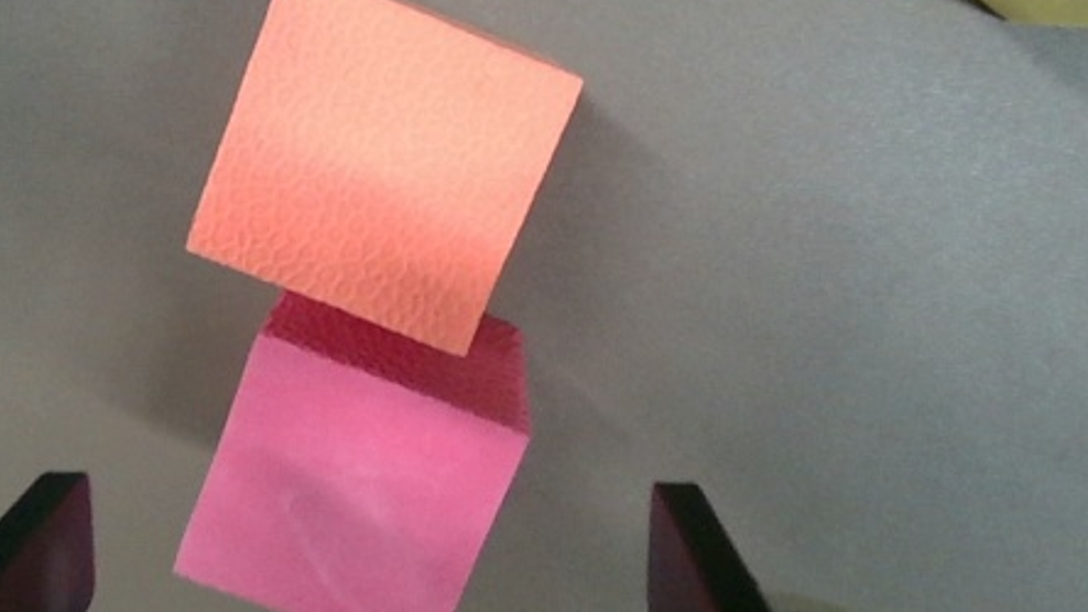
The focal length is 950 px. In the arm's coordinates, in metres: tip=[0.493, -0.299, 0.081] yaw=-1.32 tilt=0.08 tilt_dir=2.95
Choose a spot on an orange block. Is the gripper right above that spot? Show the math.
Orange block: at (383, 157)
Where the gripper would land: (386, 449)
Offset right in the image ≈ 0.002 m
Offset up in the image ≈ 0.060 m
Image right, in the arm's axes = (cos(yaw), sin(yaw)) = (cos(-1.32), sin(-1.32)) = (0.248, -0.969)
Image up, in the arm's axes = (-sin(yaw), cos(yaw)) = (0.969, 0.248)
Move = offset right · image right + offset up · image up = 0.002 · (0.248, -0.969) + 0.060 · (0.969, 0.248) = (0.059, 0.013) m
New position = tip + move = (0.493, -0.299) + (0.059, 0.013) = (0.552, -0.286) m
Length of the move = √(0.059² + 0.013²) = 0.060 m
Lined up (within 0.02 m)? 0.060 ≥ 0.02, so no
